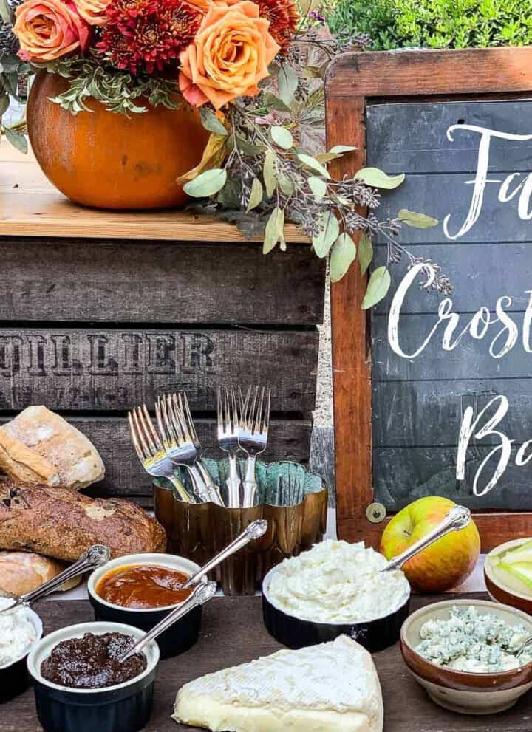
What's the front-to-back distance from the black ramekin at pixel (x=329, y=631) to the silver fork at pixel (x=230, y=439), relative to the camera? Answer: 19 cm
How much distance separates the camera from the small bowl of jam at pixel (x=147, y=597)? Answer: 124 cm
What's the distance from my viewpoint to the scalloped metal cup at pixel (x=223, y=524)? Answer: 131 cm
Seen from the camera, which is farther off, the surface at (x=1, y=292) or the surface at (x=499, y=589)? Answer: the surface at (x=1, y=292)
What distance is the whipped cream cheese at pixel (x=338, y=585) from the camera at? Answer: 124 cm
More than 50 cm between the camera and the surface at (x=510, y=233)? Answer: yes
Depth reading at the surface at (x=221, y=528)? Answer: 132 cm
